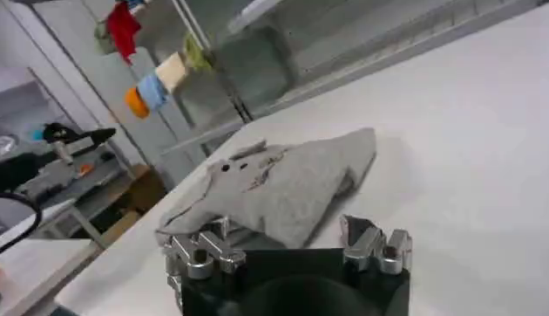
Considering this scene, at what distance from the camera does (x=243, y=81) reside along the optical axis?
122.1 centimetres

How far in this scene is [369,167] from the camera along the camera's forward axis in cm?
30.8

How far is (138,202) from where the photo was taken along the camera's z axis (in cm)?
294.1

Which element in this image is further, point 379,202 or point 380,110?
point 380,110

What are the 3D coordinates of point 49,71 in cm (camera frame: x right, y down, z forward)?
(-249.0, -95.6, 321.1)

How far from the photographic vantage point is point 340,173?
29.0 centimetres

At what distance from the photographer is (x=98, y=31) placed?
1.60 m

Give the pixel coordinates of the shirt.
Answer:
(284, 186)

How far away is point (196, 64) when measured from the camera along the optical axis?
1.28 metres

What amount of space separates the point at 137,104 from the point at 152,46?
1.612ft

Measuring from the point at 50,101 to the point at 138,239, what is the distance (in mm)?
3915

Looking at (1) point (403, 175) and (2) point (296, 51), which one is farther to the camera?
(2) point (296, 51)

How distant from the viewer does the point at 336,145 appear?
1.102ft

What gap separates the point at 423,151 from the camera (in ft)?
0.91

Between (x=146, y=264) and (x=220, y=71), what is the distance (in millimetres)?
891

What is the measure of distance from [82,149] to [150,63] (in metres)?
1.94

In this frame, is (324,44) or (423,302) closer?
(423,302)

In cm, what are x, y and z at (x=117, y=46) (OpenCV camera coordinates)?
(-84.0, -59.2, 155.3)
